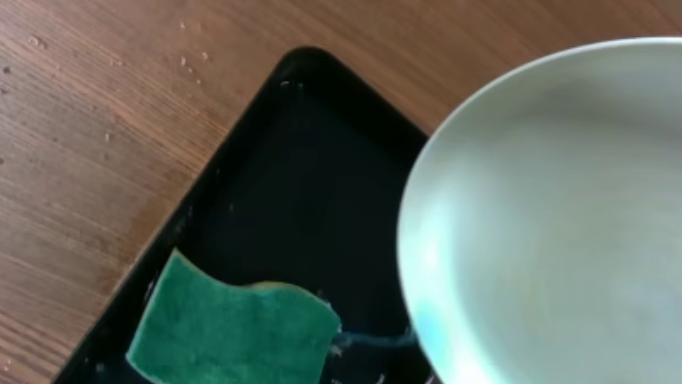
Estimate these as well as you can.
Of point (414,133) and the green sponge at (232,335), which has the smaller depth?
The green sponge at (232,335) sits closer.

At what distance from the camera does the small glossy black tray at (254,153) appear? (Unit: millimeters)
I'd say 358 millimeters.

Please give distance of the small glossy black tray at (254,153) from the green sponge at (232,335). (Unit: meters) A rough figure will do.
Best guess: 0.12 meters.

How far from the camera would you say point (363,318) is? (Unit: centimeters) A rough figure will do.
Depth: 37 centimeters.

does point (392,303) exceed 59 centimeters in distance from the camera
No.

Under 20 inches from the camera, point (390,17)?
Yes.

